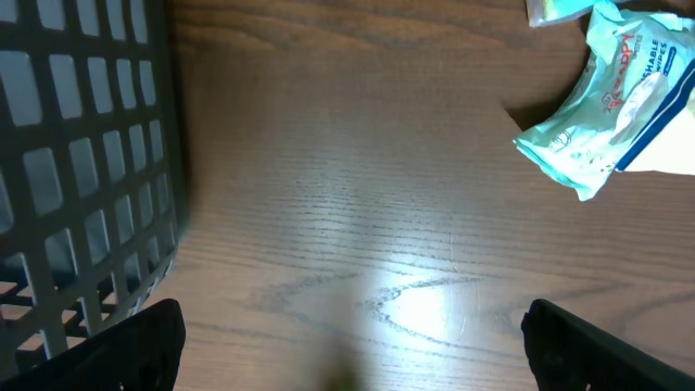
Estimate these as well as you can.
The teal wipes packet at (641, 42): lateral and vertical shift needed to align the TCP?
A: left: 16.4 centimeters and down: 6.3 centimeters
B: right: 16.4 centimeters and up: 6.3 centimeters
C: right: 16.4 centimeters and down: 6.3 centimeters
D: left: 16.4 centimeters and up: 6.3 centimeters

B

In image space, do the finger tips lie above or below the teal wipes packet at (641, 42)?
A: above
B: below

B

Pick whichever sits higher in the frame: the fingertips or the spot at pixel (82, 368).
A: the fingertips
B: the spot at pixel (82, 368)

A

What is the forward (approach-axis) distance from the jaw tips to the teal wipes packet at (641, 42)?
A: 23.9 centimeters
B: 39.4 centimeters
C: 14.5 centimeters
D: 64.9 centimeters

C

